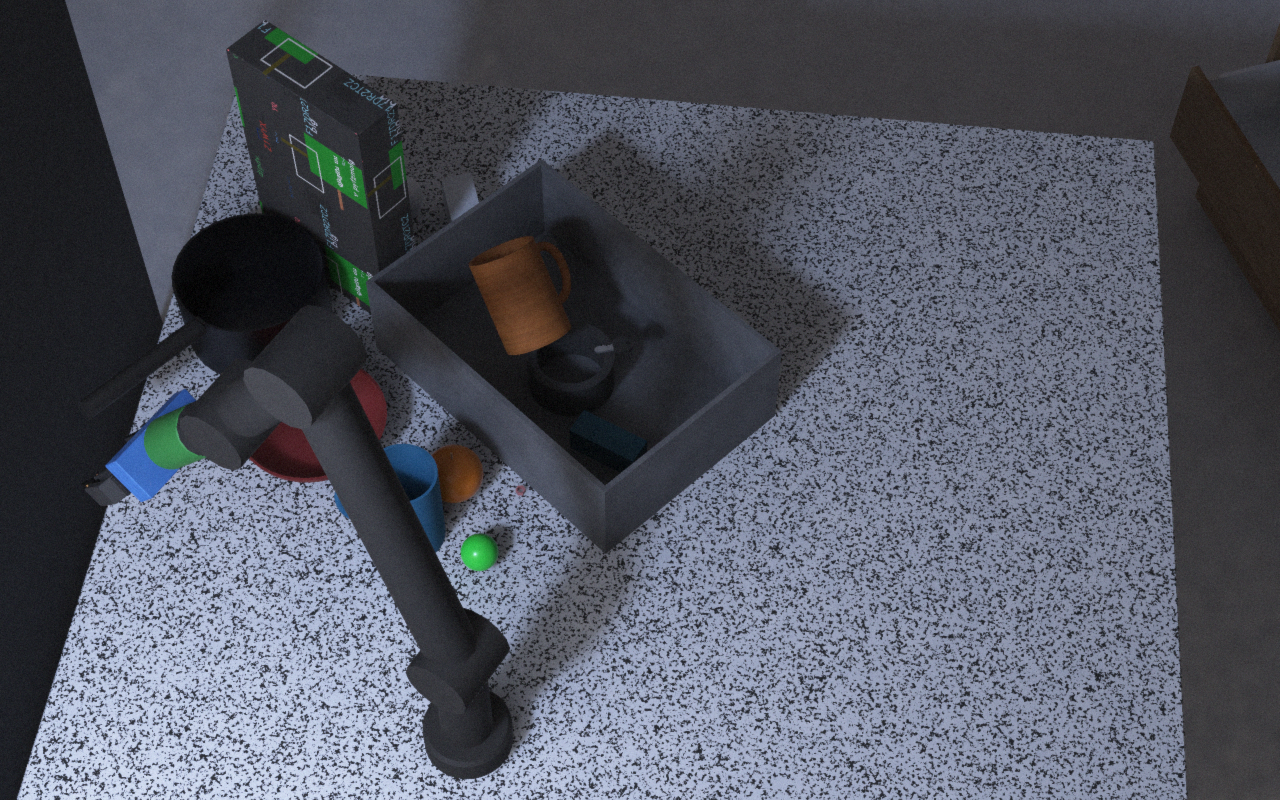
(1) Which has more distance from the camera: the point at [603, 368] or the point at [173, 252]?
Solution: The point at [173, 252].
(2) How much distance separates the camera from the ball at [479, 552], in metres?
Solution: 2.12 m.
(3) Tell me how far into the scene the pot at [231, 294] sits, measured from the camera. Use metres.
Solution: 2.36 m.
